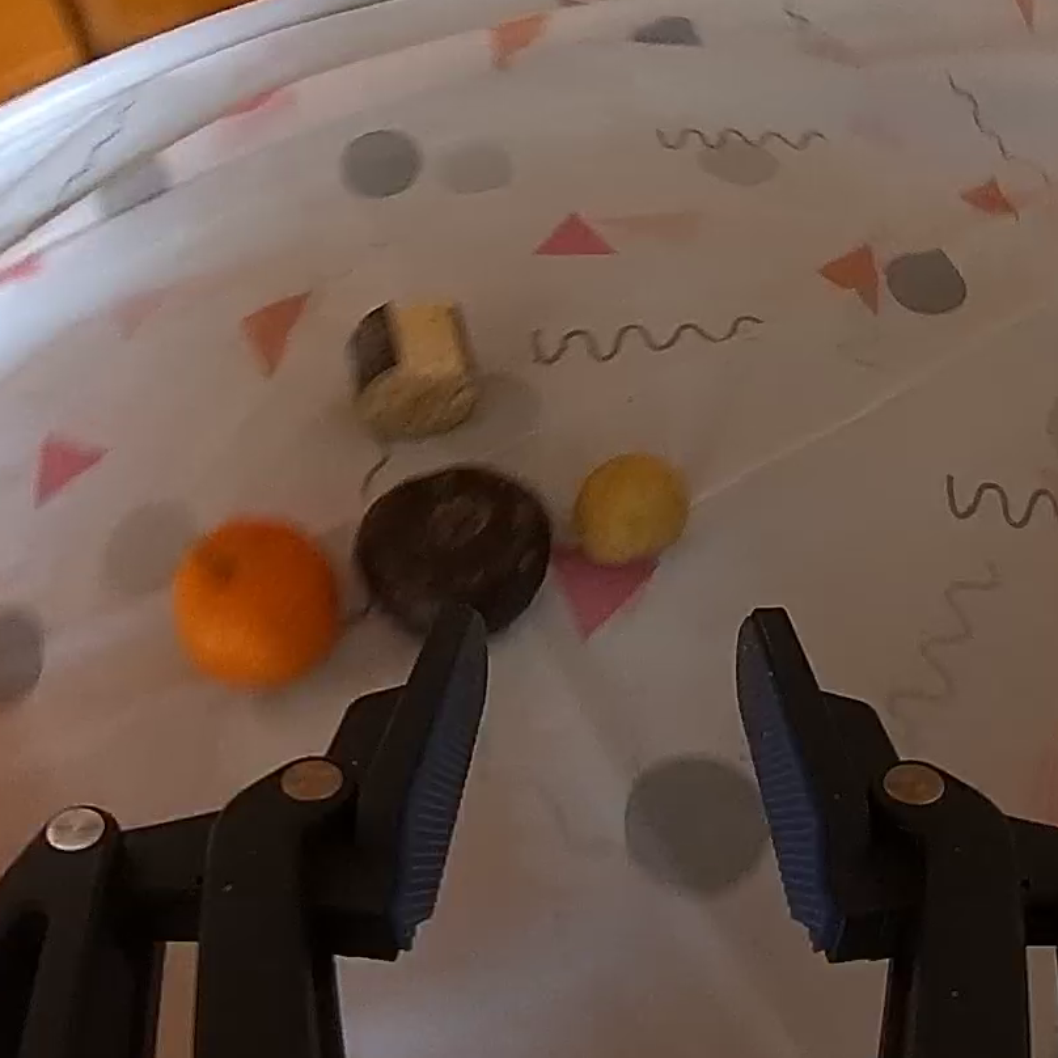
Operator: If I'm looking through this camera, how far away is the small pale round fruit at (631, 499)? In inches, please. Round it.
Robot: 7 inches or so.
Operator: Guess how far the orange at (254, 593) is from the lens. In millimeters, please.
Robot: Its depth is about 153 millimeters.
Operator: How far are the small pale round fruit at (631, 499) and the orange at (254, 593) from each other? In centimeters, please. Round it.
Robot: They're about 9 centimeters apart.
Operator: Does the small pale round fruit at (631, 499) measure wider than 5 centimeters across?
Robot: no
